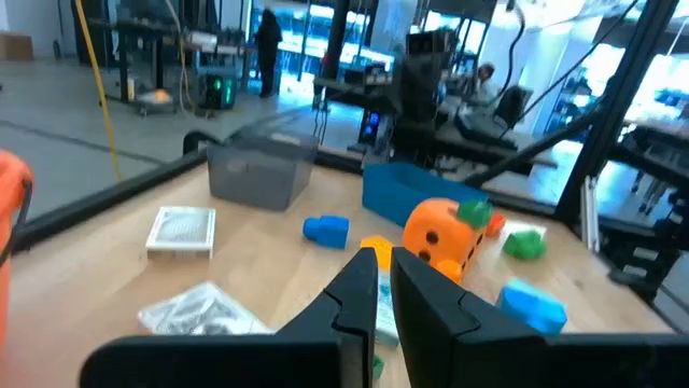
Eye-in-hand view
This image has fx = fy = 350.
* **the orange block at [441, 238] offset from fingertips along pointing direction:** 27 cm
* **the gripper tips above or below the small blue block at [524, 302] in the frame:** above
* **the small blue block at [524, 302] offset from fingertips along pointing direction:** 21 cm
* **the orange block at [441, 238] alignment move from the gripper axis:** right 10 cm, then down 13 cm
